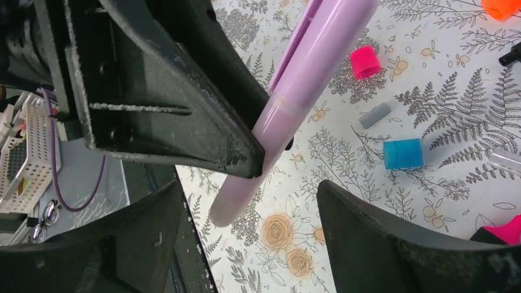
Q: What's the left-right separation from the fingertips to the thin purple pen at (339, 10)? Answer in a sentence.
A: My estimate is 0.027 m right.
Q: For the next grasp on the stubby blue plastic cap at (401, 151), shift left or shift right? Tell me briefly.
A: Going by the photo, right.
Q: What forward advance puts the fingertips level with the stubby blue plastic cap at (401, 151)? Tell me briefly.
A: 0.081 m.
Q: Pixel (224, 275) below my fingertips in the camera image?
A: Yes.
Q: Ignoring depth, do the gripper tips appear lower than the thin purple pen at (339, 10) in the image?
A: Yes.
